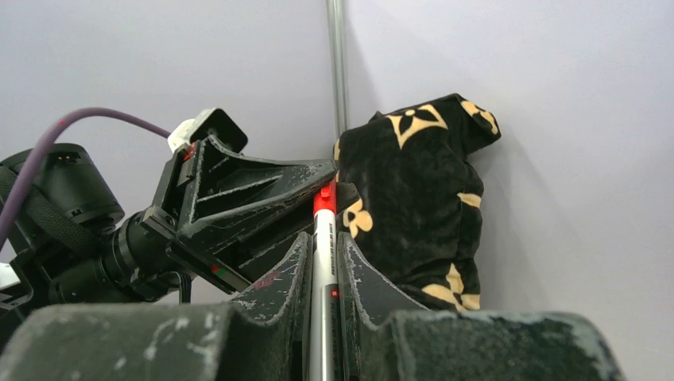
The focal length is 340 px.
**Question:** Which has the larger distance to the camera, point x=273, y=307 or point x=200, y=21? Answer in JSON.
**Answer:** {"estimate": "point x=200, y=21"}

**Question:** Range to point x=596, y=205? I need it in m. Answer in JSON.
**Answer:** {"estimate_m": 0.615}

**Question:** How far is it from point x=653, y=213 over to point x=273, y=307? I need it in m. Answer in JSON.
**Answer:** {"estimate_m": 0.725}

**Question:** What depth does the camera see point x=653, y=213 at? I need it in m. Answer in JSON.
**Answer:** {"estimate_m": 0.560}

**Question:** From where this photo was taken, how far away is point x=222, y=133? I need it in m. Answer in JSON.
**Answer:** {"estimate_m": 0.284}

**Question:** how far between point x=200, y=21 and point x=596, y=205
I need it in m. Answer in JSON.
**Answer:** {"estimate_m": 0.847}

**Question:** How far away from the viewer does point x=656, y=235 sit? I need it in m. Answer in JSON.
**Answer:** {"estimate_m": 0.563}

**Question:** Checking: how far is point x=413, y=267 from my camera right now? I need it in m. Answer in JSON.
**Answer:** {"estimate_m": 0.627}

